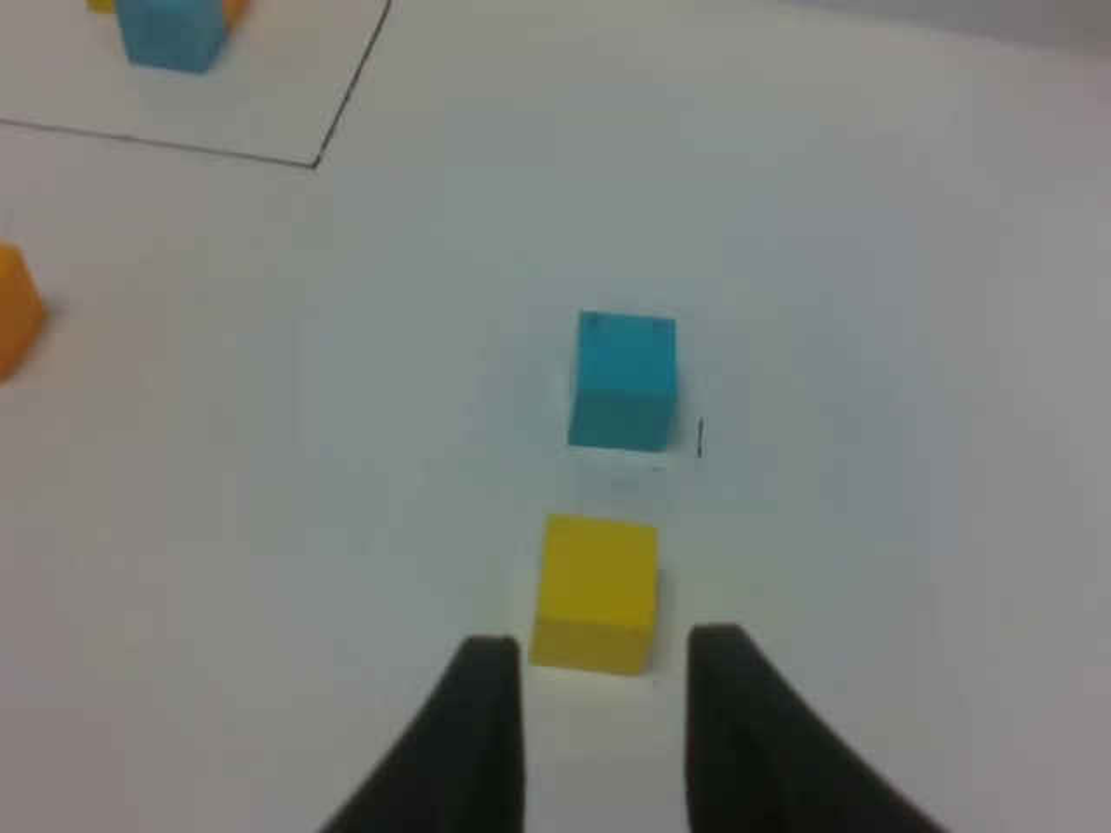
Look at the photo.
width across the yellow cube at pixel (596,589) = 39 mm
camera depth of the blue cube at pixel (624,377) = 411 mm
the blue cube at pixel (624,377) width = 40 mm
